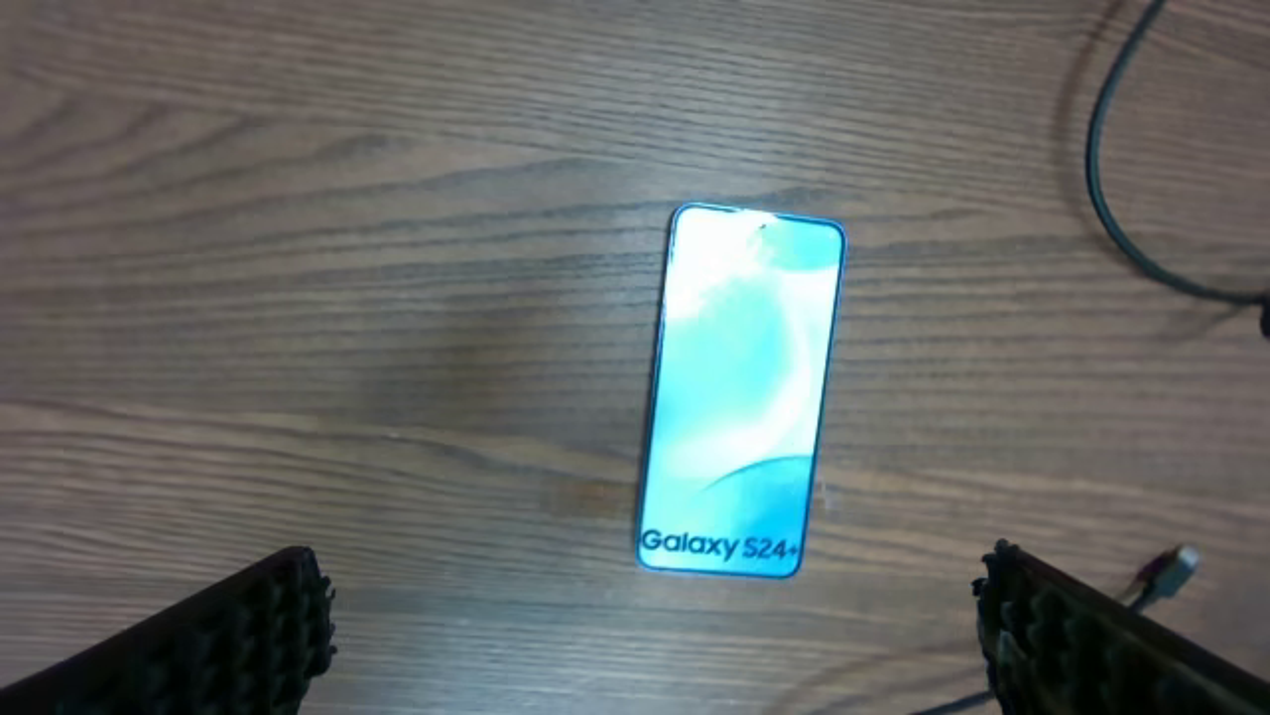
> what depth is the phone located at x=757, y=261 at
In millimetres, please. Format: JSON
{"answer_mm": 272}
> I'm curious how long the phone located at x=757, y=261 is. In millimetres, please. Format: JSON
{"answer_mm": 156}
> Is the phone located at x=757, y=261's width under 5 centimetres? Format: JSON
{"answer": false}
